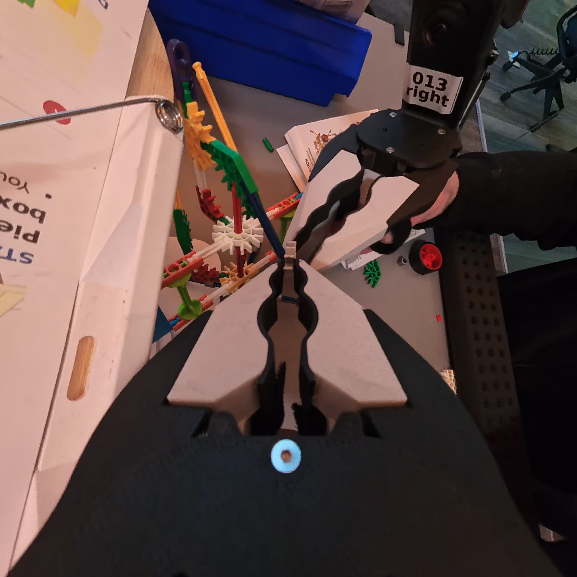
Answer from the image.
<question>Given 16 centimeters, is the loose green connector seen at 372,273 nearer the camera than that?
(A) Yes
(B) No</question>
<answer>B</answer>
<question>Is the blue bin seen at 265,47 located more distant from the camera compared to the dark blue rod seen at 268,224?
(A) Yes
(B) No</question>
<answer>A</answer>
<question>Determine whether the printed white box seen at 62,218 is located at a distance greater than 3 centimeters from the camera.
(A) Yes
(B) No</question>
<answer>A</answer>
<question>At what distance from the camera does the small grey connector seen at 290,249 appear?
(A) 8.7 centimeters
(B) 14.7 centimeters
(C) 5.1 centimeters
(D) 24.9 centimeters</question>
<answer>B</answer>
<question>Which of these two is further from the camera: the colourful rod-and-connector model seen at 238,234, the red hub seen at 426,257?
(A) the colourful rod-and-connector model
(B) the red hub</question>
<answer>B</answer>
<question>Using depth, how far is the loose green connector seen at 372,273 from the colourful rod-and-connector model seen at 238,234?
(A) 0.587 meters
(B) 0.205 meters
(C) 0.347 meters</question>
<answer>B</answer>
